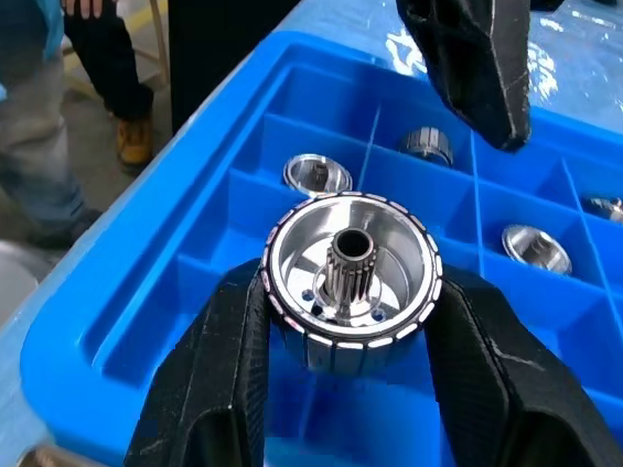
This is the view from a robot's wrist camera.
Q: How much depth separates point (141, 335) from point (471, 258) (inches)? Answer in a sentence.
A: The depth of point (471, 258) minus the depth of point (141, 335) comes out to 1.8 inches.
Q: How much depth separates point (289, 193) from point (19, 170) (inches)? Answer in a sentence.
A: The depth of point (19, 170) minus the depth of point (289, 193) comes out to 26.3 inches.
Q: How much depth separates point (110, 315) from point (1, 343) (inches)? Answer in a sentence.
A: The depth of point (1, 343) minus the depth of point (110, 315) comes out to 0.9 inches.
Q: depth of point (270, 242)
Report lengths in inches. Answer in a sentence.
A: Point (270, 242) appears at a camera distance of 3.6 inches.
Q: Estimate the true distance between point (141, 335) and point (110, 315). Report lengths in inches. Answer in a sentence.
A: A straight line from point (141, 335) to point (110, 315) would be 0.6 inches long.
